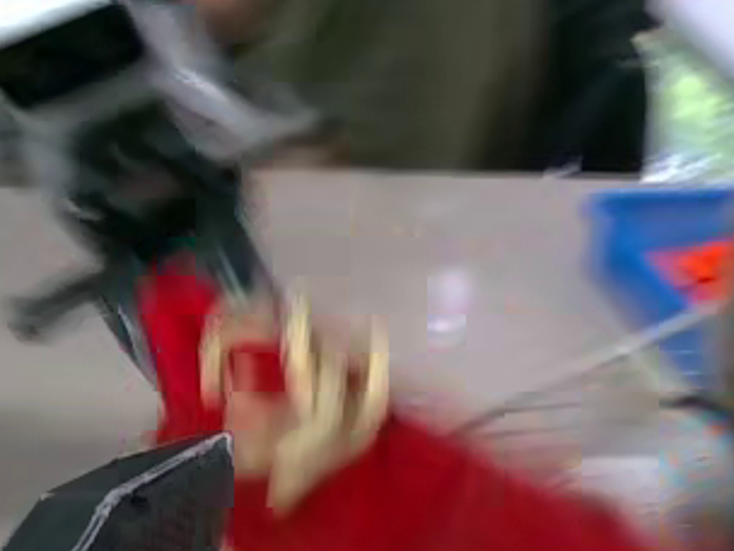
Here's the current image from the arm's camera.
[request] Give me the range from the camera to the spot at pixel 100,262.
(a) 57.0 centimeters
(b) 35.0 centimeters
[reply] b
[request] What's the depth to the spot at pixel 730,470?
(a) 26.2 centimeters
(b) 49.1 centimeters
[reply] a
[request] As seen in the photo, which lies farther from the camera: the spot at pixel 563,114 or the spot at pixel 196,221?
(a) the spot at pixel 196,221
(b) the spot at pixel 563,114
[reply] b
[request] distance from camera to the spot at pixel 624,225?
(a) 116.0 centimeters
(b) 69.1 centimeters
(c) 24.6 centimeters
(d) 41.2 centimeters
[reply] b
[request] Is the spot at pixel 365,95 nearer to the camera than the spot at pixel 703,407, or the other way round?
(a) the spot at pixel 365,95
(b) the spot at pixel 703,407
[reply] b
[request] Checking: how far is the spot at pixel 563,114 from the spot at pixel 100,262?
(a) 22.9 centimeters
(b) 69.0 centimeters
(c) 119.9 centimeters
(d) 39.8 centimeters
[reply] b
